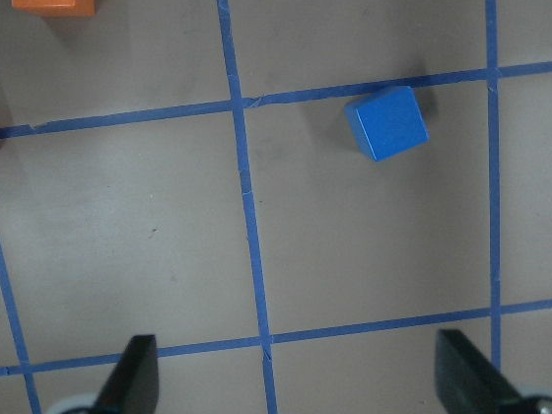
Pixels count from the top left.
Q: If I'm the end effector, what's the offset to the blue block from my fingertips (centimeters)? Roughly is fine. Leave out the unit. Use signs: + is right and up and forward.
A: [+9, +8, +23]
